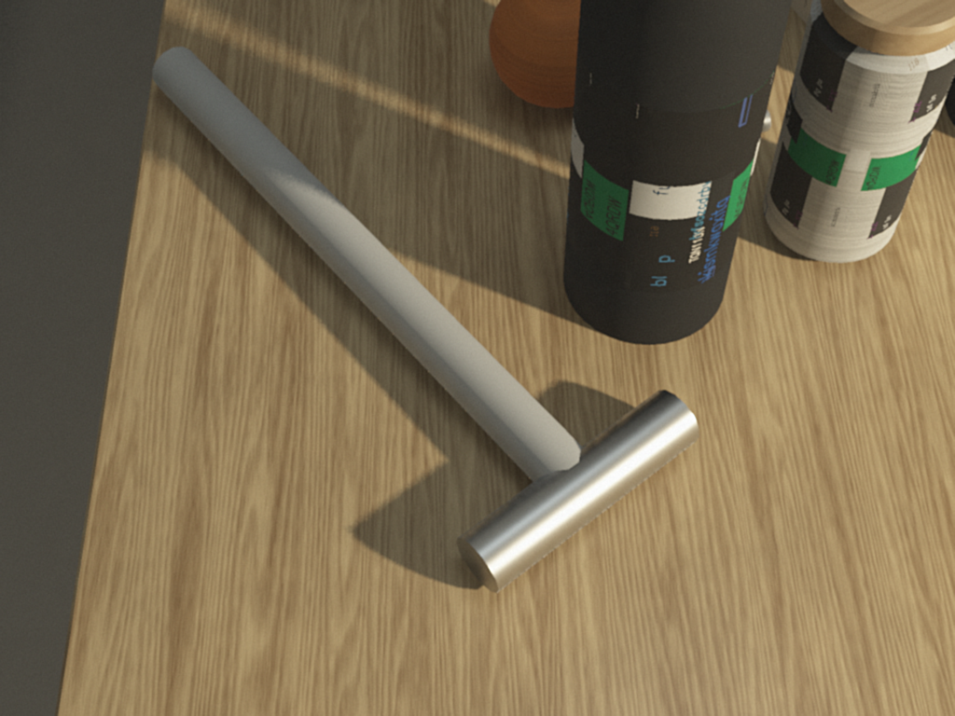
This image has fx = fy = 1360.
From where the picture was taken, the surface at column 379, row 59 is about 72.1 cm away.
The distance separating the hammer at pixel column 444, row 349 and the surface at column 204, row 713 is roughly 18.0 cm.
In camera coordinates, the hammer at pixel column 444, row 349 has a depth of 58.8 cm.
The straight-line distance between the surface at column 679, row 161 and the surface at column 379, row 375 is 17.5 cm.
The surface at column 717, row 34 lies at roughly 46.2 cm from the camera.
